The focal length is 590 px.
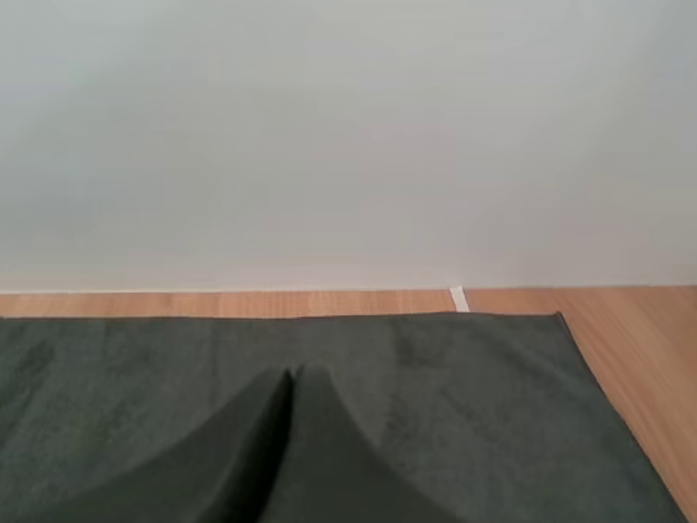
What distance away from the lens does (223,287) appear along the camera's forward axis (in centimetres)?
56.0

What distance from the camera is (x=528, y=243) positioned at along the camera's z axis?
0.55 meters

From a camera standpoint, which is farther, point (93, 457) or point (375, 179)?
point (375, 179)

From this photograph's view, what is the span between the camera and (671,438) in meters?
0.42

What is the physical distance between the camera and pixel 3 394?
0.44 metres

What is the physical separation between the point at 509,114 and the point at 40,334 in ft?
1.42

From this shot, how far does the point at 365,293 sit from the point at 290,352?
110mm

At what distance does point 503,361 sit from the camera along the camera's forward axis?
0.49 meters

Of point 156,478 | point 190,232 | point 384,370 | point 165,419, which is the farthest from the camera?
point 190,232

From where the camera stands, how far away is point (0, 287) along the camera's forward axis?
546 mm

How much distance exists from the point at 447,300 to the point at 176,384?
0.25 meters

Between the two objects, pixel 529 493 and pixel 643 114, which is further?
pixel 643 114

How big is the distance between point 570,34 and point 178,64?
1.007 ft

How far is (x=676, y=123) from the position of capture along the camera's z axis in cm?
49.3

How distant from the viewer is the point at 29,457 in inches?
15.58

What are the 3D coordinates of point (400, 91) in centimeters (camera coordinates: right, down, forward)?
(4.2, -13.7, 46.5)

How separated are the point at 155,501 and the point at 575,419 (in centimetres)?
42.6

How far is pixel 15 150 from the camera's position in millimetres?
475

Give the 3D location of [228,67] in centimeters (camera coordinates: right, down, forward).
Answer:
(-9.3, -15.0, 44.7)

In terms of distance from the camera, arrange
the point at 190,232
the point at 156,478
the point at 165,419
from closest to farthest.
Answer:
the point at 156,478 → the point at 165,419 → the point at 190,232

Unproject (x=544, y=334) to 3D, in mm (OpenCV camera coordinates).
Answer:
(173, 64, 516)

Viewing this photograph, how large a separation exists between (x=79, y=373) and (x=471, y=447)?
30.0 centimetres

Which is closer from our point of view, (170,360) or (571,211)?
(170,360)
